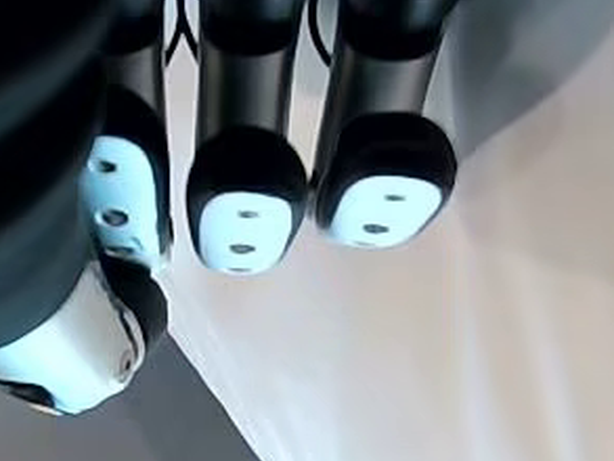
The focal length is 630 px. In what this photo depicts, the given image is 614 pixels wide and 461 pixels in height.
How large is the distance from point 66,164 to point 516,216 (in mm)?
137

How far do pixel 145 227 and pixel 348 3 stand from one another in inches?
1.91

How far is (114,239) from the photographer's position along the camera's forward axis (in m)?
0.115

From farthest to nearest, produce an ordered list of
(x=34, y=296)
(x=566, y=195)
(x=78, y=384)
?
(x=566, y=195) > (x=78, y=384) > (x=34, y=296)

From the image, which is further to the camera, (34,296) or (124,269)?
(124,269)

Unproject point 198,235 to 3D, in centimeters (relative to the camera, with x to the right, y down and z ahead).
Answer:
(-2.0, 0.1, 11.6)

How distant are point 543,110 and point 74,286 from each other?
0.114 meters

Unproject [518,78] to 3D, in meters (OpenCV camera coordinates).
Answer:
(0.046, -0.032, 0.159)

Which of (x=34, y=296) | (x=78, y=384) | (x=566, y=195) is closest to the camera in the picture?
(x=34, y=296)

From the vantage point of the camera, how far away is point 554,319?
0.603 feet

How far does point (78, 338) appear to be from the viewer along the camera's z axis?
100 millimetres

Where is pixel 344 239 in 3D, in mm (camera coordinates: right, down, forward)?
(7, 2, 125)

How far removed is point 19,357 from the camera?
9.3 centimetres

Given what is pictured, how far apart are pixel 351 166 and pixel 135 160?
0.116 ft

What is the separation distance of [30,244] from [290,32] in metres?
0.061

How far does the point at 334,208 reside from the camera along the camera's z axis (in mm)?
117

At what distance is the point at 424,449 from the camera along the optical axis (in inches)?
10.34

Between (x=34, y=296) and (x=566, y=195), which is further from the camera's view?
(x=566, y=195)

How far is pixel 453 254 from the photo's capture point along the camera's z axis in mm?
205

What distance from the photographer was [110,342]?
0.113m

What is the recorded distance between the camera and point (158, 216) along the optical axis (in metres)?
0.113
